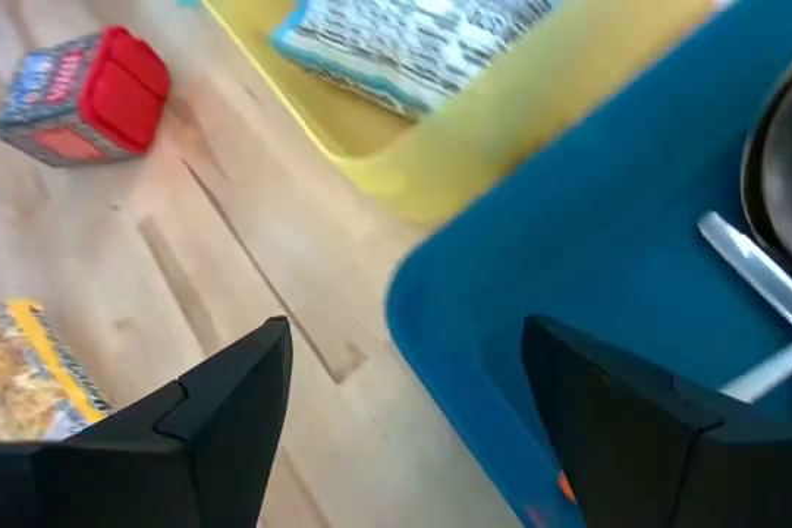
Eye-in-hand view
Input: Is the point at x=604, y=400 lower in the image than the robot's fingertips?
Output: yes
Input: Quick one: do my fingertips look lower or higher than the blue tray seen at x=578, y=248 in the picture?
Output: lower
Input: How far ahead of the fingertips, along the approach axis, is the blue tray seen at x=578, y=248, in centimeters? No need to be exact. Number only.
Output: 7
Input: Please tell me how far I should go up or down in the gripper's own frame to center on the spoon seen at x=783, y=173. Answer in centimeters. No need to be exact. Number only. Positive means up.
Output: 3
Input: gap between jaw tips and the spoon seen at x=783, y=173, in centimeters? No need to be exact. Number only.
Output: 12
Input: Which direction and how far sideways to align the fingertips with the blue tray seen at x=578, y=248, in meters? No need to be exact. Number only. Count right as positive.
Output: 0.06
